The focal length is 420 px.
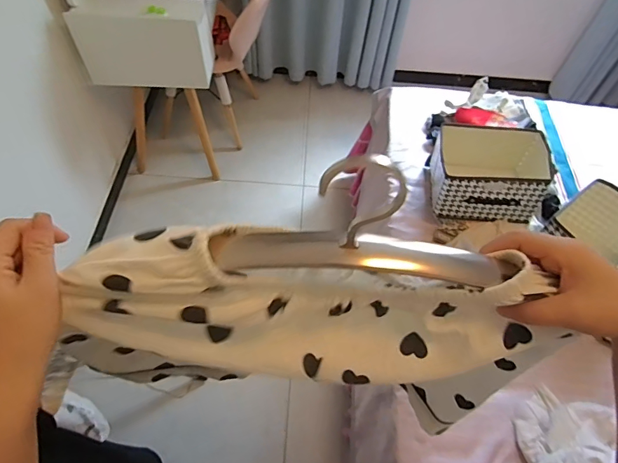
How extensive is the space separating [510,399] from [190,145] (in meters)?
1.605

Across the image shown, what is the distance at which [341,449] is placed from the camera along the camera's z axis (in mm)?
1310

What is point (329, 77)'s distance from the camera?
7.162 feet

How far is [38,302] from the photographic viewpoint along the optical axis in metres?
0.303

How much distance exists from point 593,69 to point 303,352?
2454 millimetres

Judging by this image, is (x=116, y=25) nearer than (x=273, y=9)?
Yes

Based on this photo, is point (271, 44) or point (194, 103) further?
point (271, 44)

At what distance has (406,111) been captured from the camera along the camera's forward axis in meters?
1.421

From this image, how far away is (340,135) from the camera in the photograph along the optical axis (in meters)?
1.986

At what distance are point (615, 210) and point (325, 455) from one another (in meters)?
1.068

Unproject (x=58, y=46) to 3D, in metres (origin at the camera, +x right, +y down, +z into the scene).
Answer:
(-0.798, -0.589, 1.343)

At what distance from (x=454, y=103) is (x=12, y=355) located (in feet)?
4.540

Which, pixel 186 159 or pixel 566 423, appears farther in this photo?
pixel 186 159

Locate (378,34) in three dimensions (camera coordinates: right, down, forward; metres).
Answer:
(0.323, -0.914, 1.957)

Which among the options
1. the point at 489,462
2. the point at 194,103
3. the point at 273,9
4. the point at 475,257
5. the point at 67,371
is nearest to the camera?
the point at 475,257

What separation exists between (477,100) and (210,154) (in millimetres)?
1062

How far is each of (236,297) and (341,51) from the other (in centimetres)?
200.8

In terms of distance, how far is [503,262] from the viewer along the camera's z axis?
0.340m

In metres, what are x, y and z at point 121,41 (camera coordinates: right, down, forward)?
(-0.638, -0.646, 1.435)

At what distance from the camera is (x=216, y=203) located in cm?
177.0

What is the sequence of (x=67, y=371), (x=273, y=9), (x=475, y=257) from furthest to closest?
(x=273, y=9)
(x=67, y=371)
(x=475, y=257)

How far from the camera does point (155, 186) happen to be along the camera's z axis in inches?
73.13

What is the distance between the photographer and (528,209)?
1.067m
